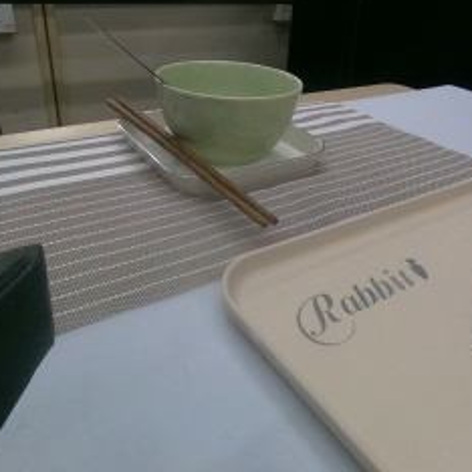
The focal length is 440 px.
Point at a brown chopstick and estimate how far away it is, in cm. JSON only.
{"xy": [212, 176], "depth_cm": 31.6}
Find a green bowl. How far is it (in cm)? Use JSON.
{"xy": [226, 99], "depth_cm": 31.0}
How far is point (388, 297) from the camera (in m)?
0.239
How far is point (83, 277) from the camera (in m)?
0.243
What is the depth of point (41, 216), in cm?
29.3
